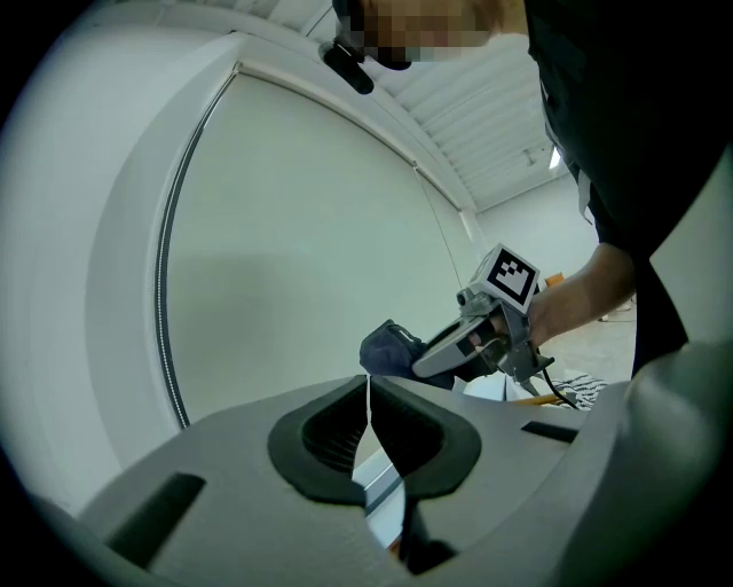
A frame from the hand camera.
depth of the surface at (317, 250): 51.5 cm
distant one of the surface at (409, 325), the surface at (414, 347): the surface at (409, 325)
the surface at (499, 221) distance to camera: 298.2 cm
